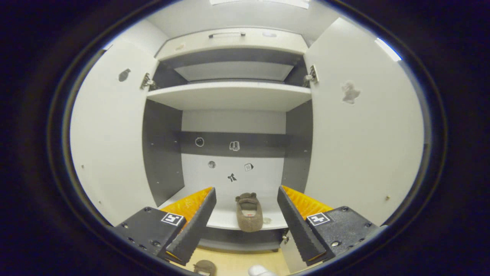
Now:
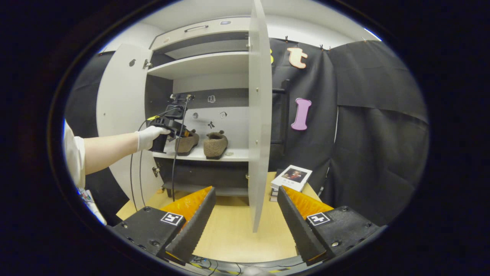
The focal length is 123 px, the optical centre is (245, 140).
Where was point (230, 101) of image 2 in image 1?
[259, 150]
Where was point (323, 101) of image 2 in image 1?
hidden
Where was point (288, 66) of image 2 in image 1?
hidden
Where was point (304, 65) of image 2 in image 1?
hidden
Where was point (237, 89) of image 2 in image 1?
[270, 135]
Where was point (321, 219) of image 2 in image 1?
on the gripper
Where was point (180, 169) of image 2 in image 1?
hidden
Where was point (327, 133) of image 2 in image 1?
hidden
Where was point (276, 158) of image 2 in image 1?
hidden
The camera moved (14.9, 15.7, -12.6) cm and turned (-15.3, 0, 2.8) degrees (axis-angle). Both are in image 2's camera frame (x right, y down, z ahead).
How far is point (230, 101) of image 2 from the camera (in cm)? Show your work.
In image 1: (259, 150)
Lens distortion: too large to triangulate
Depth by eye ≈ 66.5 cm
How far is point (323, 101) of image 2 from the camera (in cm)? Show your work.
In image 1: hidden, so can't triangulate
Depth by eye ≈ 84.9 cm
